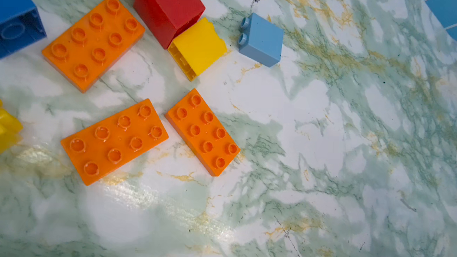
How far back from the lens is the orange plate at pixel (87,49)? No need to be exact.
16 cm.
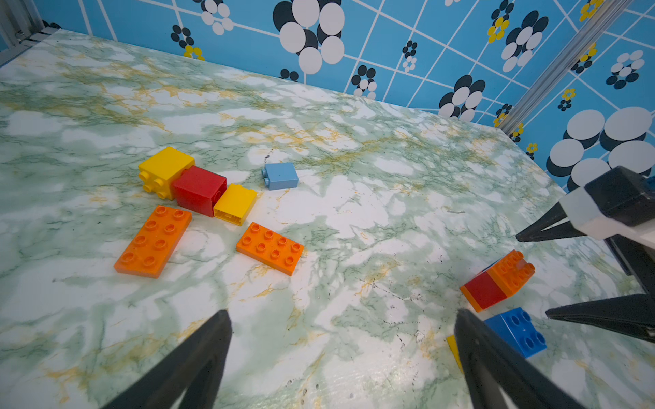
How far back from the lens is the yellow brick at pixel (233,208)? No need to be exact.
25 cm.
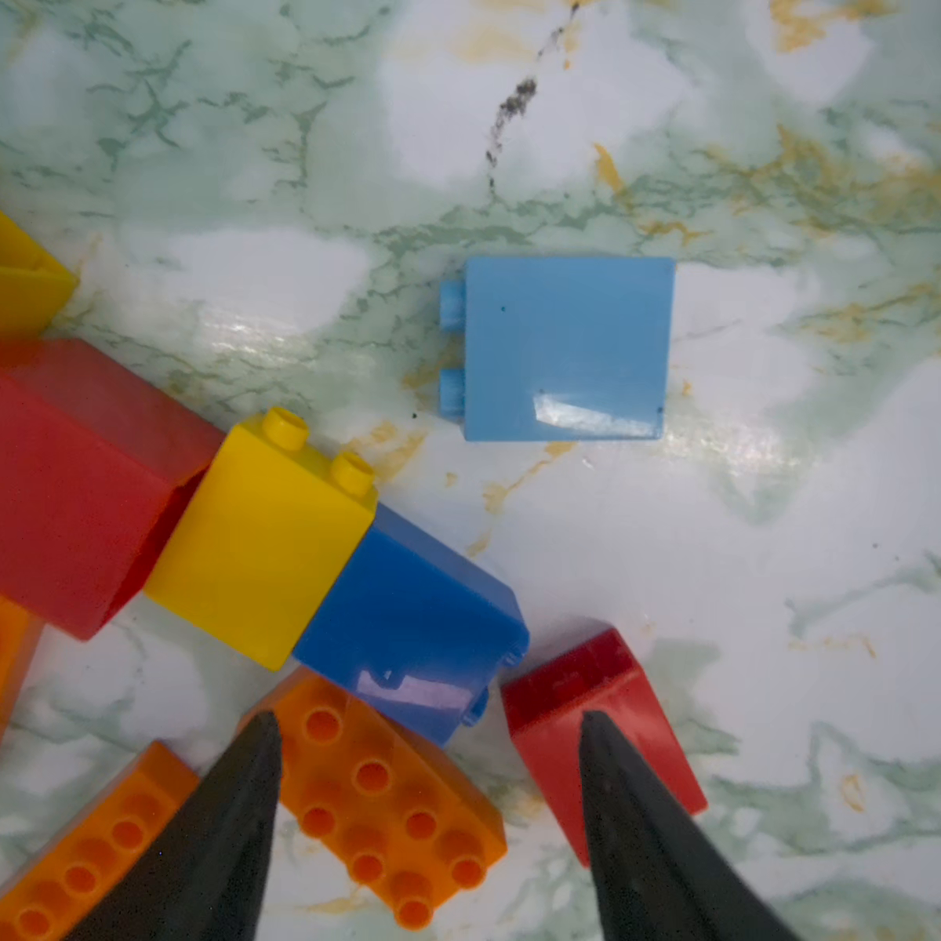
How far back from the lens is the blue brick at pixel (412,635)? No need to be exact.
11 cm.
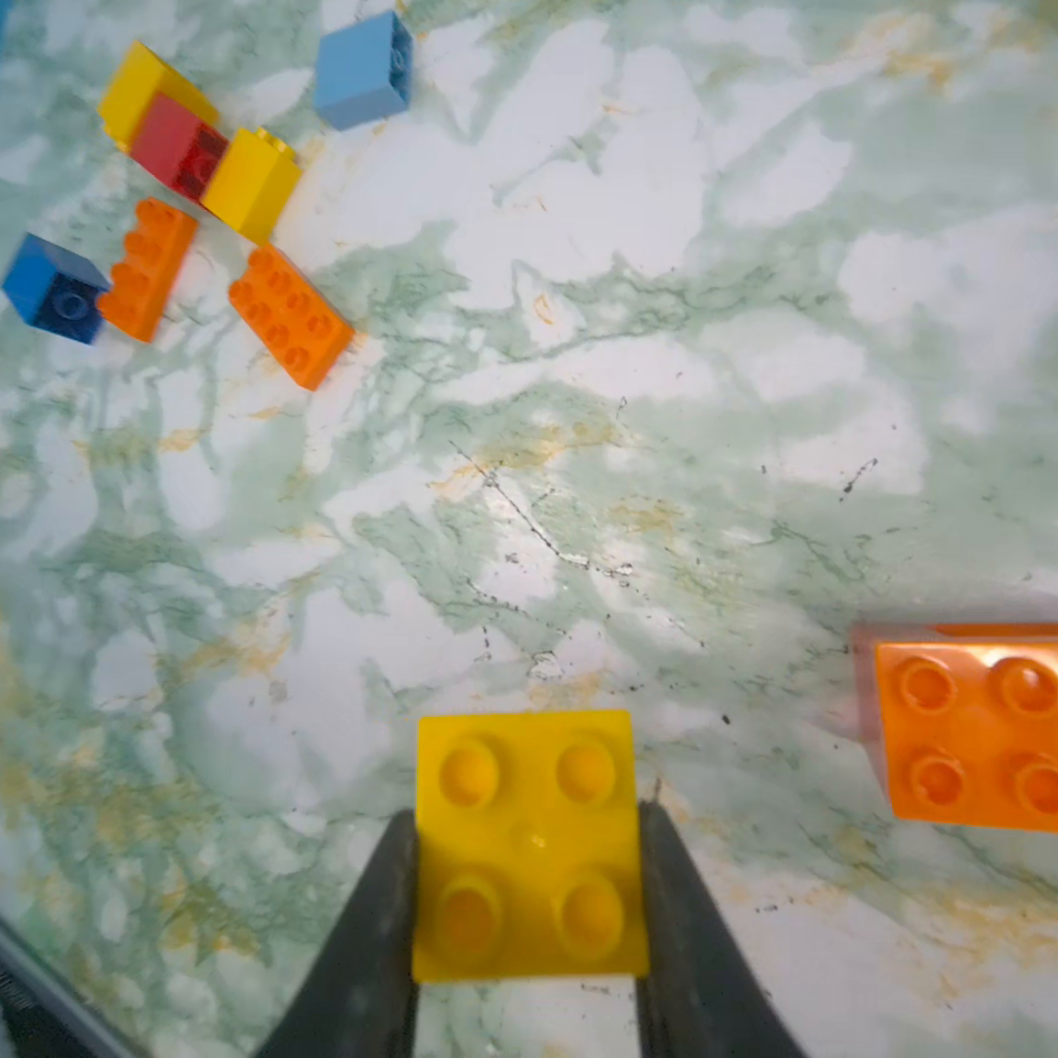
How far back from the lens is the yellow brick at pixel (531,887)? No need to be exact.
9 cm.
